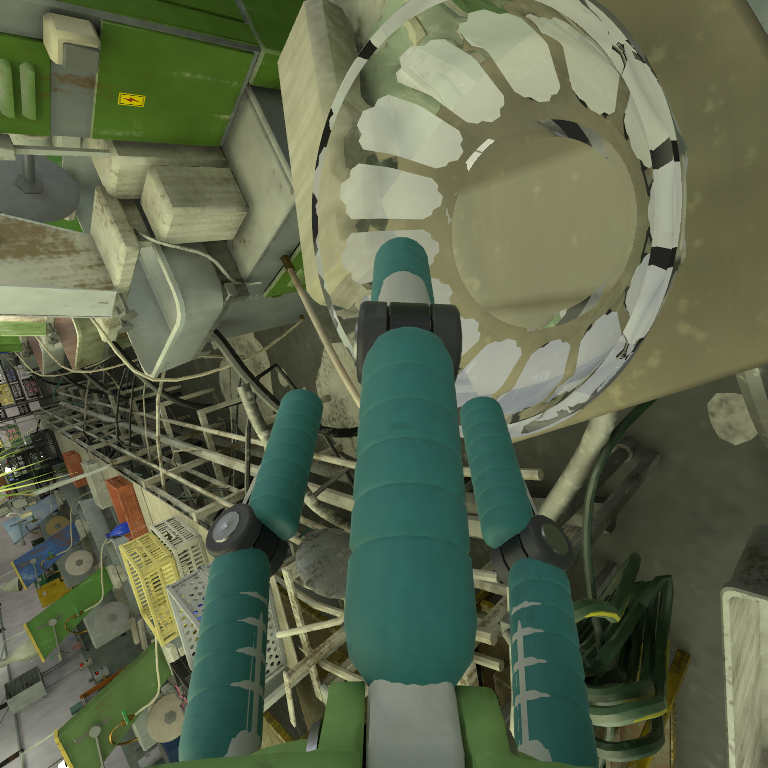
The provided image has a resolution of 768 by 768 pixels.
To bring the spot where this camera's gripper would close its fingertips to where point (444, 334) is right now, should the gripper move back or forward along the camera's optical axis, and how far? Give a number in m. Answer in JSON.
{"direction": "back", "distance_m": 0.063}

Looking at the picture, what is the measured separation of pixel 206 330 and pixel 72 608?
331.4cm

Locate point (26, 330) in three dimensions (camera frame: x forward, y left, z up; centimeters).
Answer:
(231.8, 183.0, 27.4)

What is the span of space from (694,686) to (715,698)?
56 mm

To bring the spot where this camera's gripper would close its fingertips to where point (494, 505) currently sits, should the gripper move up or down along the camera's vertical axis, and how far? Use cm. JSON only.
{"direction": "down", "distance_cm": 3.0}

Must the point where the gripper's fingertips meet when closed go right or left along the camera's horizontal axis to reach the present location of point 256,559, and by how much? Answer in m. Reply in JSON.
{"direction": "left", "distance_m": 0.032}

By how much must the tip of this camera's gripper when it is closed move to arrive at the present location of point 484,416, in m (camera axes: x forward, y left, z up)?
(0.007, -0.028, -0.009)

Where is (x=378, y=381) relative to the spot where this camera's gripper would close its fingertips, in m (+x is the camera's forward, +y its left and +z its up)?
(-0.070, 0.004, 0.001)

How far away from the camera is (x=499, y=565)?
0.371 ft

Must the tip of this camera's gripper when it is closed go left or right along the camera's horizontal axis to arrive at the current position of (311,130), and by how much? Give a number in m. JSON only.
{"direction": "left", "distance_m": 0.068}

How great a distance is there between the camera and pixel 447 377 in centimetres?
6.3

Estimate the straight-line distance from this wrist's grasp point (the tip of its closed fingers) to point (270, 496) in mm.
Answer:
45

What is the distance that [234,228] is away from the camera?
1264 millimetres

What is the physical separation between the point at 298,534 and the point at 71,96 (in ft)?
9.51

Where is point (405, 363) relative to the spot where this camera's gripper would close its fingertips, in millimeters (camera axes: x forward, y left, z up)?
(-69, 0, 4)

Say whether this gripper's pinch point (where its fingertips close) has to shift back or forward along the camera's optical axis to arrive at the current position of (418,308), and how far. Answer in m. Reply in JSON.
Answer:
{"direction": "back", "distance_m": 0.060}

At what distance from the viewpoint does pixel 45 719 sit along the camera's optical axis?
7583mm

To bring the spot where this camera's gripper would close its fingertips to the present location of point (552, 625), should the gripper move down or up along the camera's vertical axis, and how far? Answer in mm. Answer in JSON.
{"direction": "down", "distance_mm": 48}

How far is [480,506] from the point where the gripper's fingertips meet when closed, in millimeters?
40

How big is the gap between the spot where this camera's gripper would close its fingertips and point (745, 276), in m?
0.15
